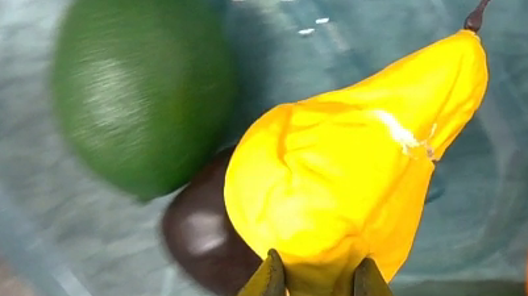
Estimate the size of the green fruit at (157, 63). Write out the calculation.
True span ≈ 7.2 cm
Opposite edges: (72, 149), (212, 9)
Span in the image = sqrt((212 - 72)^2 + (149 - 9)^2) = 198 px
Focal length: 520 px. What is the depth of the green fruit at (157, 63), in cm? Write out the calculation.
Distance = focal length * true span / span in the image = 520 * 7.2 / 198 = 18.9 cm
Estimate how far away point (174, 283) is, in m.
0.270
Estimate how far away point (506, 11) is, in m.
0.205
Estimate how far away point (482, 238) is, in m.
0.236
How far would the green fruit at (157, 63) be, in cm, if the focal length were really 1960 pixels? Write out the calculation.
Distance = focal length * true span / span in the image = 1960 * 7.2 / 198 = 71.3 cm
